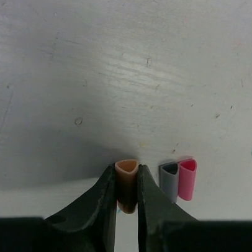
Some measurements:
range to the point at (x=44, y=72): 11.3 centimeters.
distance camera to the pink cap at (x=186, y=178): 16.0 centimeters.
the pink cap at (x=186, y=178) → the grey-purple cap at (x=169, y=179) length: 1.3 centimeters.
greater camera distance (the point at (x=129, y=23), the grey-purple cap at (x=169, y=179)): The grey-purple cap at (x=169, y=179).
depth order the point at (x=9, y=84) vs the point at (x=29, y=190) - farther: The point at (x=29, y=190).
